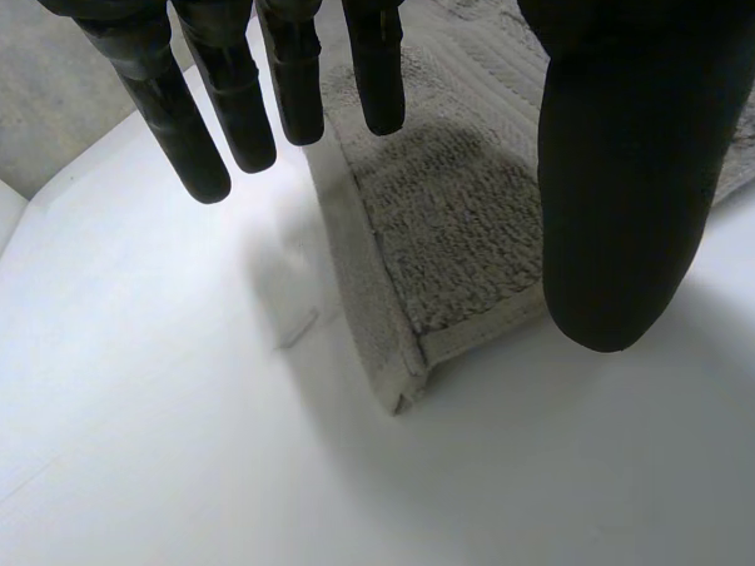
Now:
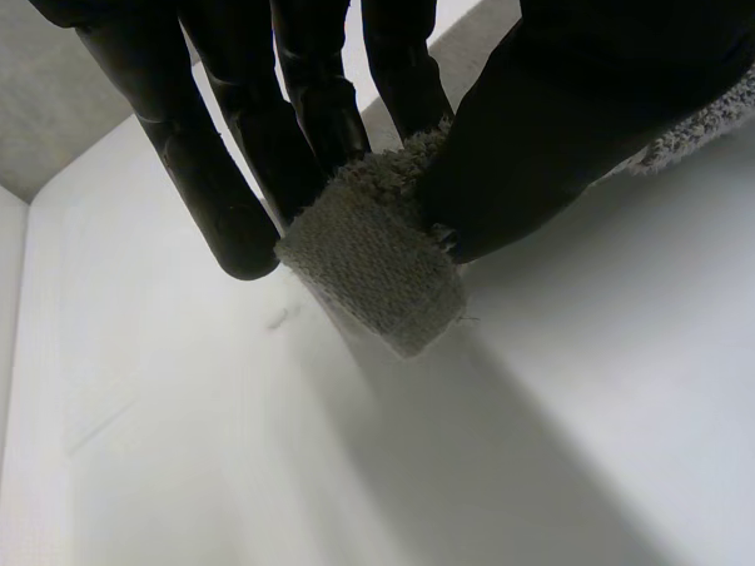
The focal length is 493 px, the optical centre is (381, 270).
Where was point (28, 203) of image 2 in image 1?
[28, 199]
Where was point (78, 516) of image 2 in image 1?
out of view
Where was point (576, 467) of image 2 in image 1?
out of view
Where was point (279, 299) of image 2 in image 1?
[303, 287]
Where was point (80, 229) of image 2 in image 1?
[64, 219]
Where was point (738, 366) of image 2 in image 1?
out of view
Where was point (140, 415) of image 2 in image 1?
[34, 507]
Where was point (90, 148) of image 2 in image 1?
[104, 135]
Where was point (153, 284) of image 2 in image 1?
[118, 278]
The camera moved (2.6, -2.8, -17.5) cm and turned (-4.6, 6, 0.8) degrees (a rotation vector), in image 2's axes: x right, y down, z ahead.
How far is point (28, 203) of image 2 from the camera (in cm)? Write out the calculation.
In image 1: (28, 199)
Lens distortion: small
Corrected for the turn = (28, 199) rotated by (4.6, -6, -0.8) degrees = (-65, 156)
Shift in x = -65 - 28 = -93 px
Pixels from centre = -65 - 381 = -446 px
Depth = (focal length * move right - pixels from centre * move ahead) / shift = (493 * 2.6 - (-446) * (-17.5)) / (-93) = (1281.8 - 7805) / (-93) = -6523.2 / (-93) = 70.1 cm
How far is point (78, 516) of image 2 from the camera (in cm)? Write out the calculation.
In image 1: out of view, so can't triangulate
Depth by eye ~ 32.2 cm
